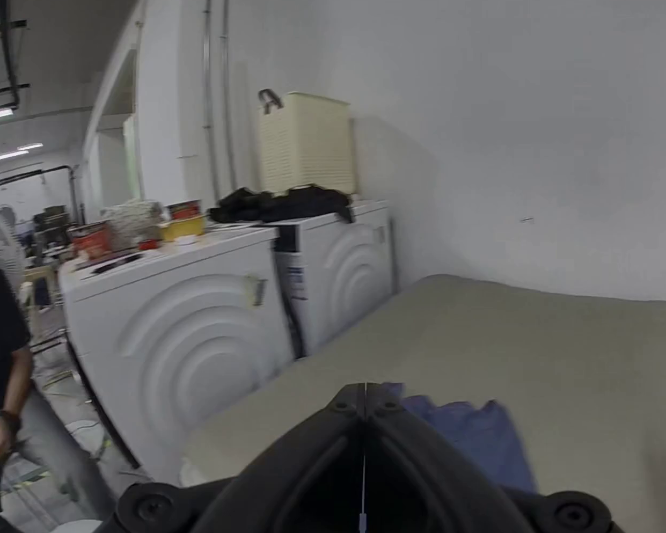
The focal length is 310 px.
Between point (109, 243) and point (422, 65), the more distant from the lens is point (422, 65).
The scene depth at point (533, 344) is 26.1 inches.
Between point (291, 191) and point (575, 473), the object deeper in the scene is point (291, 191).
Of point (404, 505) and point (353, 236), the camera is farther from point (353, 236).
